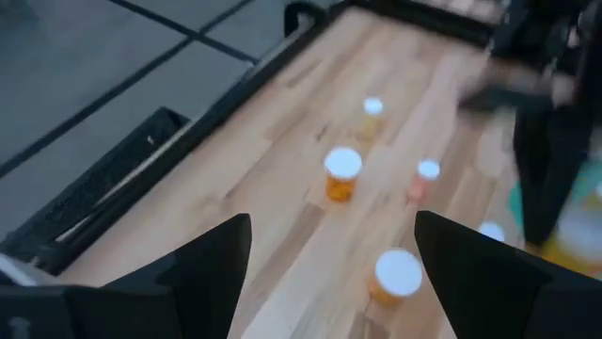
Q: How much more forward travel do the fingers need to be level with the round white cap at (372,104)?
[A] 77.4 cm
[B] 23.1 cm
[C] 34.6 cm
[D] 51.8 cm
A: C
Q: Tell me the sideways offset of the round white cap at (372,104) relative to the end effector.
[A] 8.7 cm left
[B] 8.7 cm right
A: B
